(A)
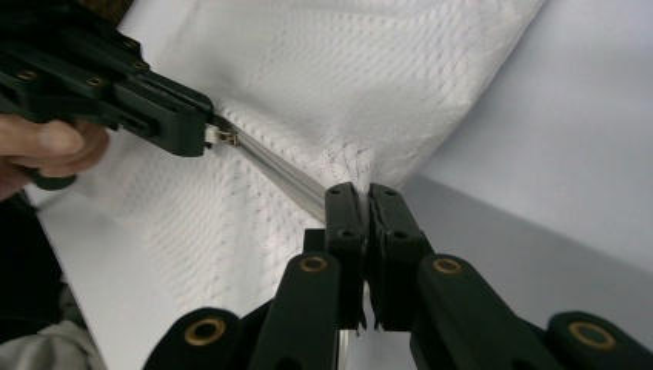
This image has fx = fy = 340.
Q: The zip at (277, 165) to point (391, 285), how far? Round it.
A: approx. 10 centimeters
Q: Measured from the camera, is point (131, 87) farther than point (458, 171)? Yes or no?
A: yes
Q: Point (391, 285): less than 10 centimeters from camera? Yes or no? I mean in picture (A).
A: yes
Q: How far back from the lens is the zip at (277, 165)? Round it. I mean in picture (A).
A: approx. 16 centimeters
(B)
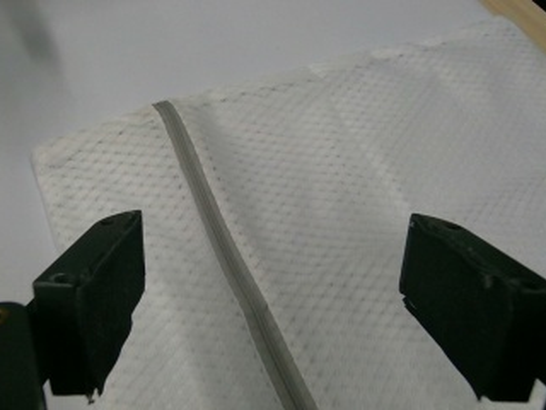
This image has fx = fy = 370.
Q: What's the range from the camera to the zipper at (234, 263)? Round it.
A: approx. 19 centimeters
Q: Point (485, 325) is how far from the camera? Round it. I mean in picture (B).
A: approx. 7 centimeters
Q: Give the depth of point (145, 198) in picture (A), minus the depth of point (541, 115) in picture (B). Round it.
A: -5 centimeters
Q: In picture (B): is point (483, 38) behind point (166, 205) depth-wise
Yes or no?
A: yes
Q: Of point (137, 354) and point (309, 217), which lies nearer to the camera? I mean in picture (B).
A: point (137, 354)
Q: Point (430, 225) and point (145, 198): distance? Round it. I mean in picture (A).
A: approx. 20 centimeters
